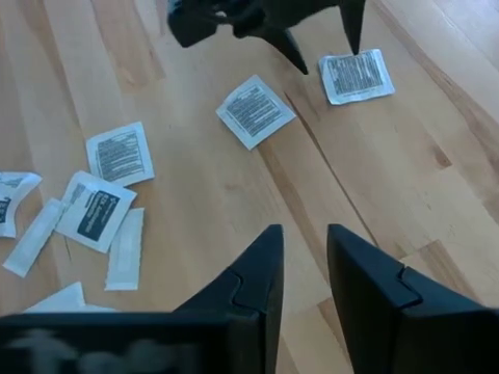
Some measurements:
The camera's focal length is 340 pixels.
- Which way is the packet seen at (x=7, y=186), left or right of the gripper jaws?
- Left
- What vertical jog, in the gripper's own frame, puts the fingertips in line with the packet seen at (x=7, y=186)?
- 0.043 m down
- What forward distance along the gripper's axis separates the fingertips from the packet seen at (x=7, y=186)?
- 0.162 m
